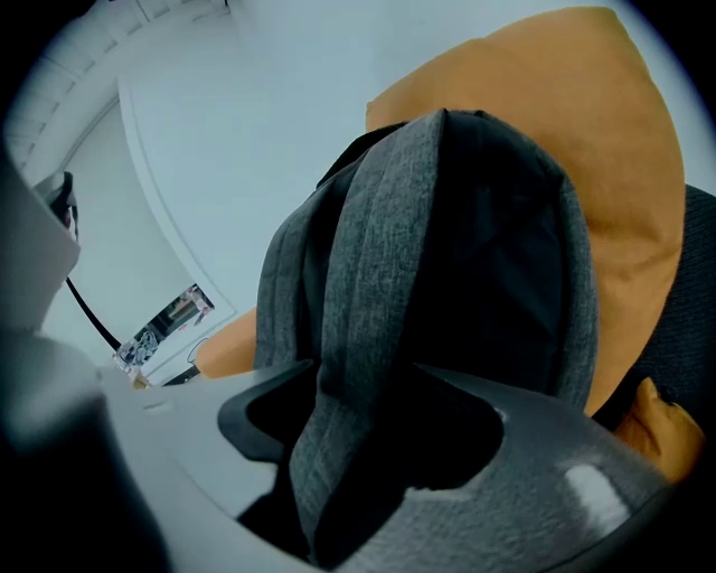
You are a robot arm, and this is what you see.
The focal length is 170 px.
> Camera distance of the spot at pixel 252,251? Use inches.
About 37.8 inches
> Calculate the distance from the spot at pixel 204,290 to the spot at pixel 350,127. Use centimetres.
About 132.0 centimetres
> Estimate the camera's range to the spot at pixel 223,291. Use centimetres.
About 99.3 centimetres
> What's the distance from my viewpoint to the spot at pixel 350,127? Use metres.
About 0.573 metres
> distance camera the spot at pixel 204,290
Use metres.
About 0.936 metres
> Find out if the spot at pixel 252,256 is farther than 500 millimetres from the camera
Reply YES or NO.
YES
